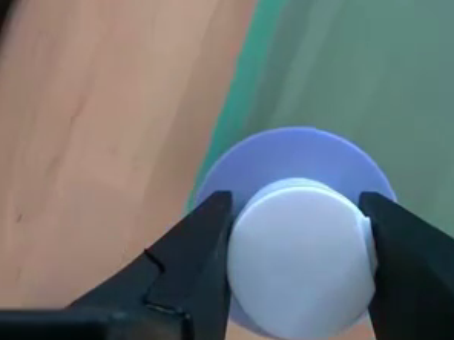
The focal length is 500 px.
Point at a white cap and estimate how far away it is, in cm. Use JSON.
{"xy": [301, 250], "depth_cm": 8.5}
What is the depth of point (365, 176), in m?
0.108
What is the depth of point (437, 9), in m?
0.252
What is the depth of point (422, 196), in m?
0.254
